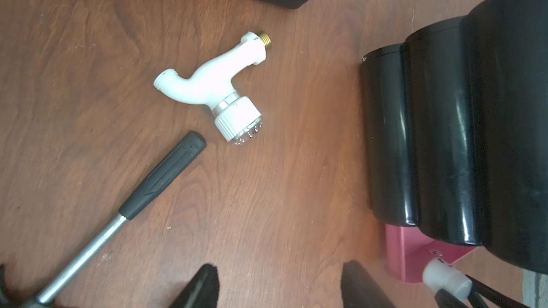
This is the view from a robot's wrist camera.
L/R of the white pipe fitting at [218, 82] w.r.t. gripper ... left
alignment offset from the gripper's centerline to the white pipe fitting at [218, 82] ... 0.05 m to the left and 0.04 m up
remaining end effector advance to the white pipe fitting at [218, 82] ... 0.13 m
